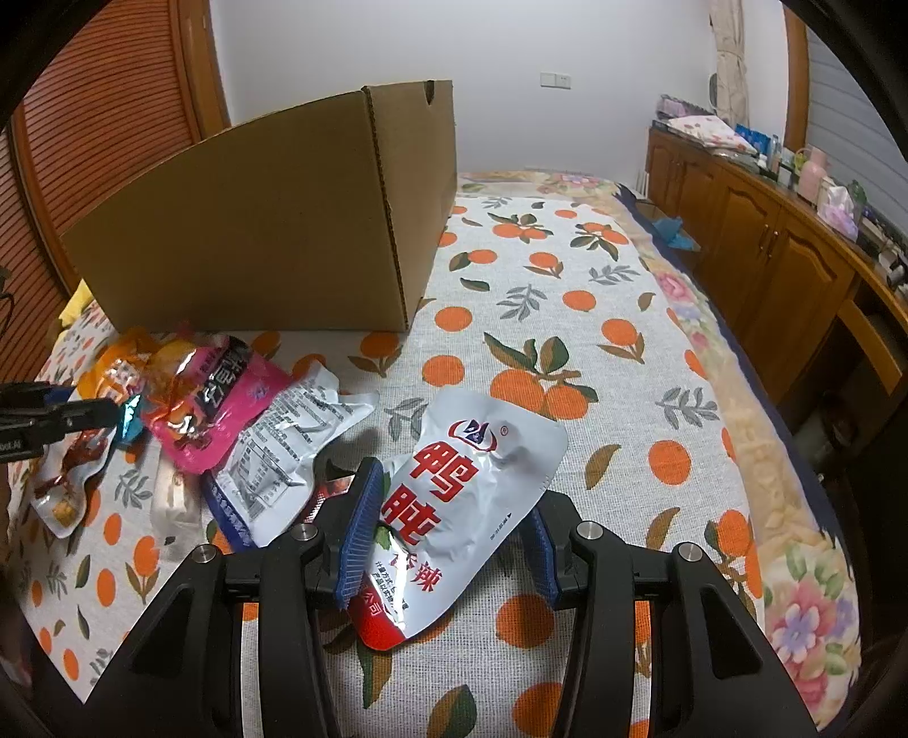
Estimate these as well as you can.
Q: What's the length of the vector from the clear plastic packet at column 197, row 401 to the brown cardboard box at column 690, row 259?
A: My estimate is 1741 millimeters.
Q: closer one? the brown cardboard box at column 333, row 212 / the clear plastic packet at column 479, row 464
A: That's the clear plastic packet.
